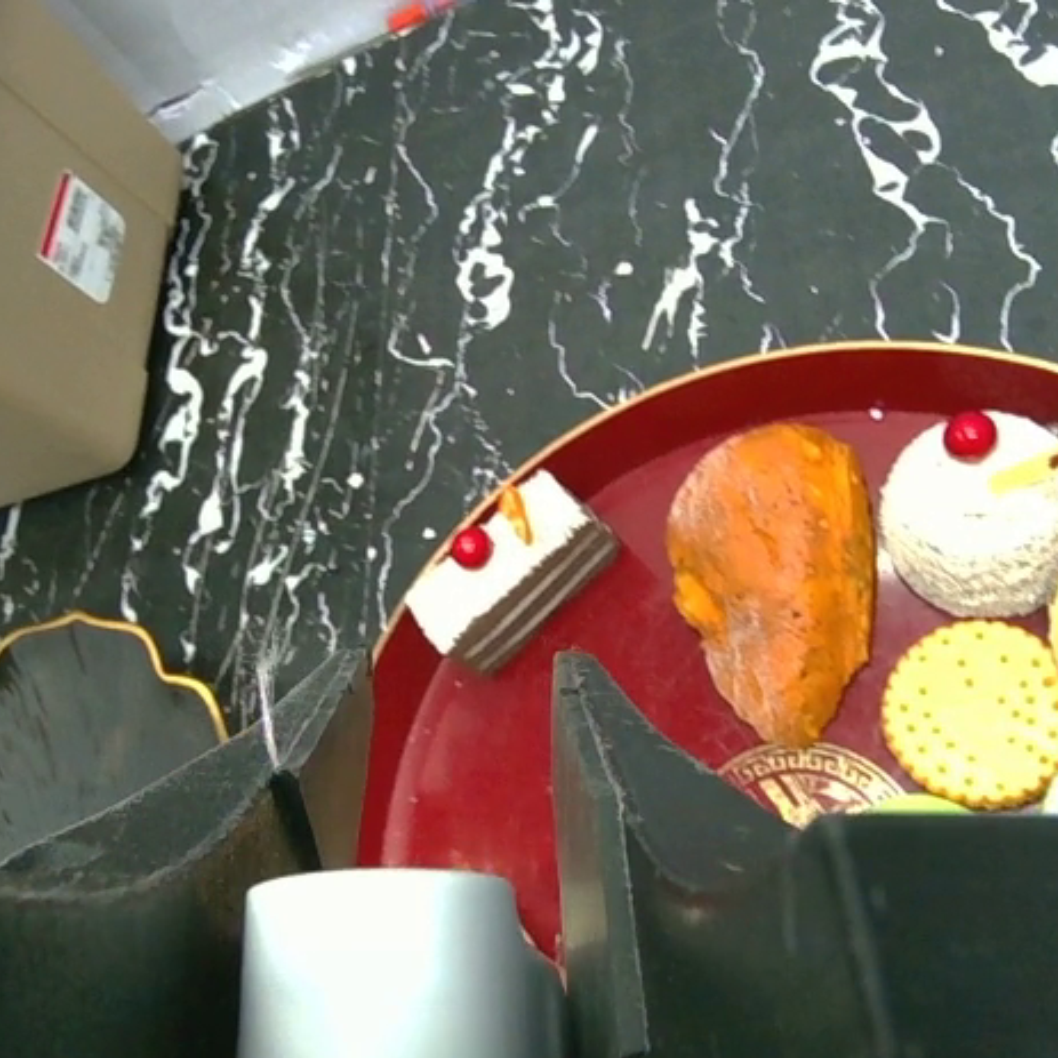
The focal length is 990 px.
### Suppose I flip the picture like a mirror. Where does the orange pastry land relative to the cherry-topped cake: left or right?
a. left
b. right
b

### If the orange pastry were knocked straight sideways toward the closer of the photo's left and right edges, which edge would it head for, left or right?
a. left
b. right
b

